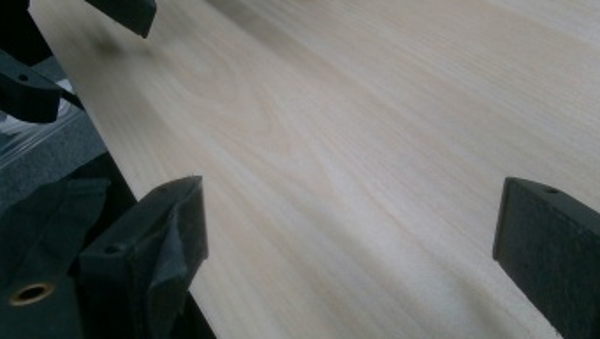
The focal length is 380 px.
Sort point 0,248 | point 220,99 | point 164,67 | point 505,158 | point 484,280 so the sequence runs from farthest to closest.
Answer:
point 0,248, point 164,67, point 220,99, point 505,158, point 484,280

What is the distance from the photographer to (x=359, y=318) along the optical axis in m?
0.12

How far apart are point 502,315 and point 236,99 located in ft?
0.48

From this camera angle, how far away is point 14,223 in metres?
0.28

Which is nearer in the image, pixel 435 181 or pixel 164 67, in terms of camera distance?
pixel 435 181

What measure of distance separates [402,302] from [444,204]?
0.127 ft

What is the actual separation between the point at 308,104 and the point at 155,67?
0.10 metres

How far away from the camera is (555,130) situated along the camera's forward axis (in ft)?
0.46

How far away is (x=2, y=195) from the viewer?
3.653 ft

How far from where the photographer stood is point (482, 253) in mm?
124

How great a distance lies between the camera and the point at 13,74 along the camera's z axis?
14.5 cm

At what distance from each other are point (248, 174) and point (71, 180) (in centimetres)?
19.5

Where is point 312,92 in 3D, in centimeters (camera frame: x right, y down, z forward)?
(0.6, -3.7, 18.2)

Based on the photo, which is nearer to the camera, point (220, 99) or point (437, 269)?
point (437, 269)

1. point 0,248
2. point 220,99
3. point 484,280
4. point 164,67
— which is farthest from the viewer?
point 0,248

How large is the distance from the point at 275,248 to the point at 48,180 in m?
1.19

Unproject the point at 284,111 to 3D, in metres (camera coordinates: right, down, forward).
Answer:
(-0.007, -0.027, 0.180)

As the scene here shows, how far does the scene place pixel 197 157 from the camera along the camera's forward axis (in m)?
0.18

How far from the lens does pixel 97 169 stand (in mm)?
297

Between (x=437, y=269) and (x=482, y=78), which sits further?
(x=482, y=78)

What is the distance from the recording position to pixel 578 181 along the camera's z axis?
0.13 meters

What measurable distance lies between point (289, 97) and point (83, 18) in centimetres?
18.6

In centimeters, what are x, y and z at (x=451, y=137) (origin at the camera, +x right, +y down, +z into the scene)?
(6.1, -1.3, 15.1)
